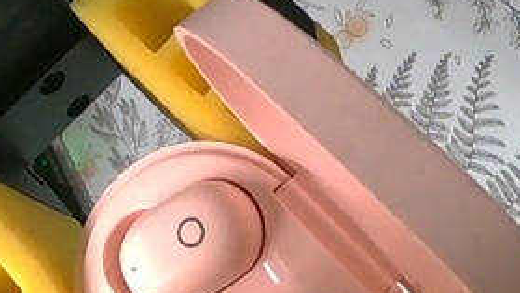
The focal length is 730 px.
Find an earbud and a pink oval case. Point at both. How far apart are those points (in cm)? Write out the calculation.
Earbud: at (191, 245), depth: about 10.0 cm
Pink oval case: at (390, 217), depth: about 6.8 cm
Offset across the image: about 2.3 cm
Depth offset = 10.0 - 6.8 = 3.2 cm
Total distance = sqrt(offset across the image^2 + depth offset^2) = sqrt(2.3^2 + 3.2^2) = 3.9 cm
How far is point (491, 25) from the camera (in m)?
0.350
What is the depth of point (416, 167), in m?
0.069
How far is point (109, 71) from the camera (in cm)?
17.1
